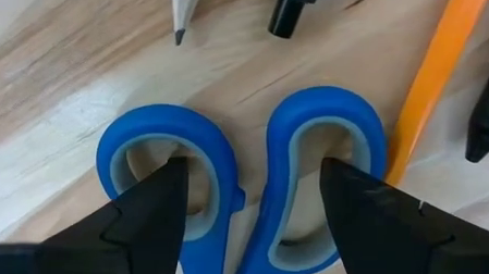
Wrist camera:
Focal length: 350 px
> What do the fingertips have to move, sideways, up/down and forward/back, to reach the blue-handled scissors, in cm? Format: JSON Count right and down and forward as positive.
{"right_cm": 0.8, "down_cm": 3.1, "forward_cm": -0.5}
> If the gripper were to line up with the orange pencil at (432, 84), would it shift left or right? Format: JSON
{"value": "right"}
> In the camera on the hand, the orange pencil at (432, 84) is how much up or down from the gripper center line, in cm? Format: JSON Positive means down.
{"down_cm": -3.2}
